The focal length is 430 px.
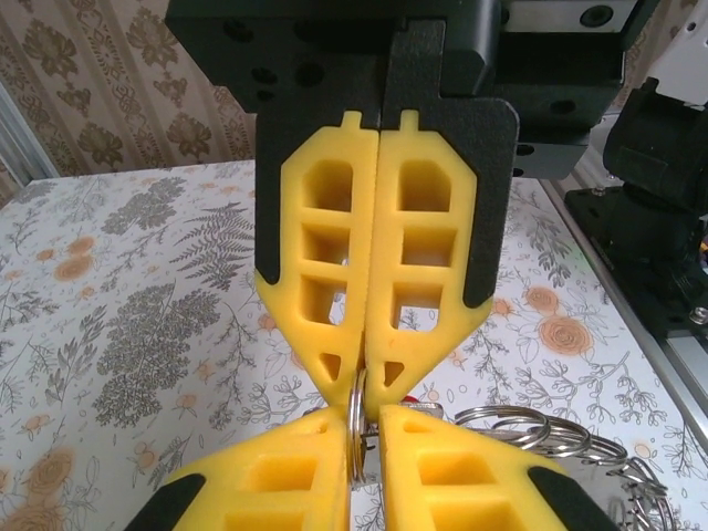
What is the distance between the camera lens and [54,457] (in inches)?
12.12

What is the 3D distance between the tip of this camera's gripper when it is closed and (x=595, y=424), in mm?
263

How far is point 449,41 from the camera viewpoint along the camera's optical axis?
0.263 feet

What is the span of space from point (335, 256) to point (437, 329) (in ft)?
0.106

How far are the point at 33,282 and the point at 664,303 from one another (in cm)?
61.0

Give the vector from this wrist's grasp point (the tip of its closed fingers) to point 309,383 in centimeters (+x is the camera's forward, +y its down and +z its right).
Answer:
(24.1, 5.7, -4.0)

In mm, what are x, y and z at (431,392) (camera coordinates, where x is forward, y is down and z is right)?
(319, 93, 55)

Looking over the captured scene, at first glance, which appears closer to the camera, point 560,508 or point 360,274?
point 560,508

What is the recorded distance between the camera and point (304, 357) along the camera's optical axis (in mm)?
94

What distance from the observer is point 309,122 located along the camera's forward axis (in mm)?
87

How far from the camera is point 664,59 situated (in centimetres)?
30.0

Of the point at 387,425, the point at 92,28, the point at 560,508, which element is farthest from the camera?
the point at 92,28

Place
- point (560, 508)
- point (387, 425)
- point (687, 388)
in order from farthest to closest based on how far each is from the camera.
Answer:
1. point (687, 388)
2. point (387, 425)
3. point (560, 508)

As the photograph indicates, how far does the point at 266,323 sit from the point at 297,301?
0.995ft

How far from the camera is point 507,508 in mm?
59

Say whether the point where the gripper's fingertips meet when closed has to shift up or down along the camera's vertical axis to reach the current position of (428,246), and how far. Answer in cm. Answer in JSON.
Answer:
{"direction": "up", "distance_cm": 3.9}

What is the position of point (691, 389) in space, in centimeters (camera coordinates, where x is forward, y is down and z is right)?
(30.2, 8.8, 23.7)

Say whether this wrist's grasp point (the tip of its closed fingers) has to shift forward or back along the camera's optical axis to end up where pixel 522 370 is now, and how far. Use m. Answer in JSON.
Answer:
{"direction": "forward", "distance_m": 0.232}

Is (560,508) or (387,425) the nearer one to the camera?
(560,508)

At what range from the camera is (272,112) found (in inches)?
3.51

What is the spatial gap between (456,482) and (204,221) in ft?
1.647

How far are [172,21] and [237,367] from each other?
0.984 feet

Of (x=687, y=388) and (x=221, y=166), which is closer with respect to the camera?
(x=687, y=388)

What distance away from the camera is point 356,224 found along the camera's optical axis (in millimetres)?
87

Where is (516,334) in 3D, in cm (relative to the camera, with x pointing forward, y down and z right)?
(35.0, 5.6, 12.9)

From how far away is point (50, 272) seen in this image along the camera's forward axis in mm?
468

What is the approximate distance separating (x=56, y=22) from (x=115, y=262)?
34.3 centimetres
